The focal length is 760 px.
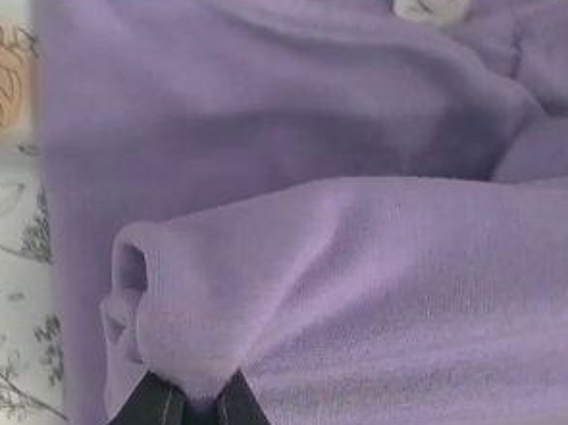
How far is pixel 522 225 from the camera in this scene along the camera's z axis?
0.170 metres

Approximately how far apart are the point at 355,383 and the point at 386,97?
3.37 inches

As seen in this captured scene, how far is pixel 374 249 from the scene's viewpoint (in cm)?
15.5

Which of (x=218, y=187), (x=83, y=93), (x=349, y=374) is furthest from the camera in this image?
(x=218, y=187)

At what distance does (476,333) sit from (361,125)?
7.2cm

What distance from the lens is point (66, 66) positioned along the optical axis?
17.2cm

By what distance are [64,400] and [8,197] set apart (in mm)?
70

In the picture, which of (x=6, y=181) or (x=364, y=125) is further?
(x=364, y=125)

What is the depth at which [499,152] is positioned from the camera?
22.9 cm

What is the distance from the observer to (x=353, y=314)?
0.147 meters

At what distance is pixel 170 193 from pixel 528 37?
4.23 inches

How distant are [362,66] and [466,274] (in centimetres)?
6.6

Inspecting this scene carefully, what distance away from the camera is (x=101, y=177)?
187 mm

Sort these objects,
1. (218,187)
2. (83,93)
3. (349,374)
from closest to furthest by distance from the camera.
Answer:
(349,374) → (83,93) → (218,187)

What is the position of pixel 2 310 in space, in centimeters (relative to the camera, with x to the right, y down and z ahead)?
(-7.6, 2.6, 19.5)

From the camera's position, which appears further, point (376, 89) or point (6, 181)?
point (376, 89)

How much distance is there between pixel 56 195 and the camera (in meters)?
0.186

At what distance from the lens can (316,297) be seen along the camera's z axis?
14.6 cm

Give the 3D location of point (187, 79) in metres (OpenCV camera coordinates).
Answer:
(-0.023, -0.032, 0.184)

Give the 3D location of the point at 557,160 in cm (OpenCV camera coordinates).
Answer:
(7.9, -1.5, 23.2)

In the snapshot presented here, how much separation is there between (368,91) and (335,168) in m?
0.022

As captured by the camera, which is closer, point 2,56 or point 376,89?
point 2,56

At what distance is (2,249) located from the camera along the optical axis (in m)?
0.188
